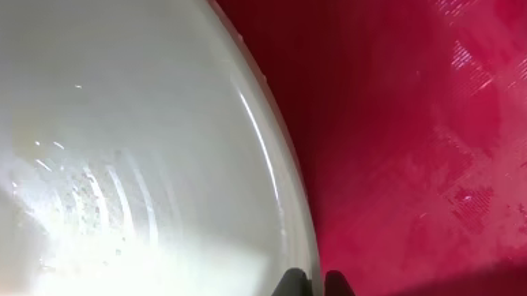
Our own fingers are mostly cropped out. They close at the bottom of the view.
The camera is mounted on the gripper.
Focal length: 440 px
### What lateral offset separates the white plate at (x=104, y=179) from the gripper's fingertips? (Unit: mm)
Close to 53 millimetres to the left.

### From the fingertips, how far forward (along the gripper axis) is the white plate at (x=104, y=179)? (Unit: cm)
About 2.5 centimetres along the axis.

